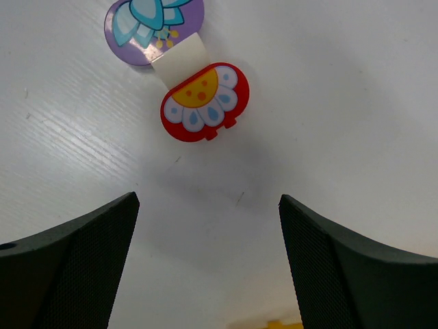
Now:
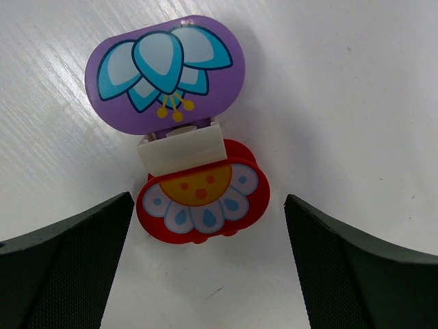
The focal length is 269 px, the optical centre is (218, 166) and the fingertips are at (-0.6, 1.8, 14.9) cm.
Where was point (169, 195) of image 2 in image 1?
[180, 103]
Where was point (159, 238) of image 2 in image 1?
[183, 139]
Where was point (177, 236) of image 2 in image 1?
[195, 134]
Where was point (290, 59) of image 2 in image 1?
out of view
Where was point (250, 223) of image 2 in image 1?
[242, 109]
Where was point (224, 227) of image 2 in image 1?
[225, 117]
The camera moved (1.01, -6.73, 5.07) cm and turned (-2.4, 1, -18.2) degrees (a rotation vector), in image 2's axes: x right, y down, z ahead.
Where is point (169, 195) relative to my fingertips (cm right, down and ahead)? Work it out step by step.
Match in image 1: (180, 103)
Lens distortion: small
Without the rotation = (180, 103) rotated by (2.4, -1, 18.2) degrees = (198, 81)
Disparity in y = 81 − 195 = -114 px
Pixels from centre = 81 − 166 = -85 px
Depth = (focal length × move down − pixels from centre × move ahead) ÷ disparity = (269 × (-6.73) − (-85) × 5.07) ÷ (-114) = (-1810.37 − (-430.95)) ÷ (-114) = -1379.42 ÷ (-114) = 12.1 cm
Right of the camera = (x − centre x) × depth ÷ focal length = (169 − 218) × 12.1 ÷ 269 = -2.2 cm
Down from the camera = (y − centre y) × depth ÷ focal length = (195 − 166) × 12.1 ÷ 269 = 1.3 cm
From the fingertips = (right, down, depth) − fingertips = (-2.2, 1.3, 12.1) − (-0.6, 1.8, 14.9) = (-1.6, -0.5, -2.8) cm
If I closed now, would that point be between the fingertips? no
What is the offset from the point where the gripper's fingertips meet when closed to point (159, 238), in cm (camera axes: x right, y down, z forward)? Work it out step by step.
Match in image 1: (183, 139)
Lens distortion: small
Without the rotation = (183, 139) rotated by (2.4, -1, 18.2) degrees = (190, 117)
Disparity in y = 117 − 238 = -121 px
Pixels from centre = 117 − 166 = -49 px
Depth = (focal length × move down − pixels from centre × move ahead) ÷ disparity = (269 × (-6.73) − (-49) × 5.07) ÷ (-121) = (-1810.37 − (-248.43)) ÷ (-121) = -1561.94 ÷ (-121) = 12.9 cm
Right of the camera = (x − centre x) × depth ÷ focal length = (159 − 218) × 12.9 ÷ 269 = -2.8 cm
Down from the camera = (y − centre y) × depth ÷ focal length = (238 − 166) × 12.9 ÷ 269 = 3.5 cm
From the fingertips = (right, down, depth) − fingertips = (-2.8, 3.5, 12.9) − (-0.6, 1.8, 14.9) = (-2.2, 1.7, -2.0) cm
If I closed now, would that point be between the fingertips? maybe
